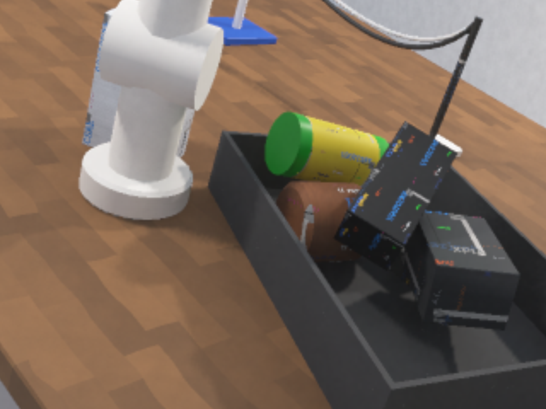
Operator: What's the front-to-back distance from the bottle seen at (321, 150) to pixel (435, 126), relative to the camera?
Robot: My estimate is 0.340 meters.
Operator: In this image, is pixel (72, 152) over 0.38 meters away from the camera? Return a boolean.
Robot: true
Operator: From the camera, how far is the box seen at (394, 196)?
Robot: 0.686 meters from the camera.
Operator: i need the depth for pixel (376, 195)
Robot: That's 0.685 meters.
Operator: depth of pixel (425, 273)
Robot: Estimated at 0.681 meters.
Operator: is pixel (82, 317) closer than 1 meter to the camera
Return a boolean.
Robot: true
